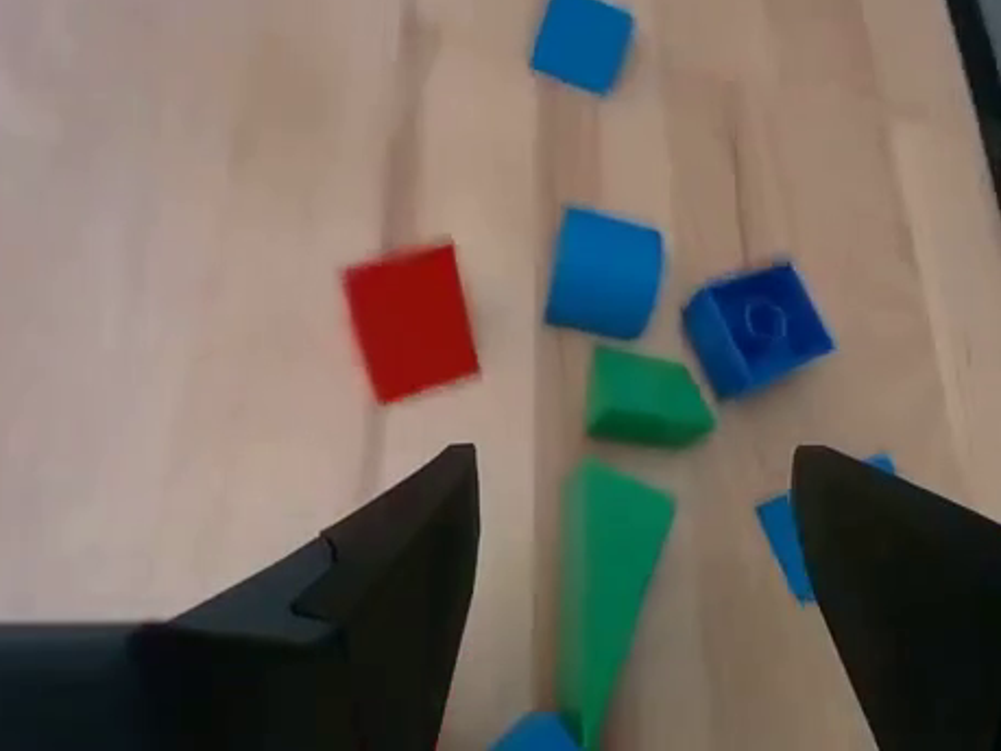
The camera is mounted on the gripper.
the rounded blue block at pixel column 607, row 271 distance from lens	20.4cm
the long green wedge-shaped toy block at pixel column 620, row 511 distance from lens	17.0cm
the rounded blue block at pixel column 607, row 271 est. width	3.1cm
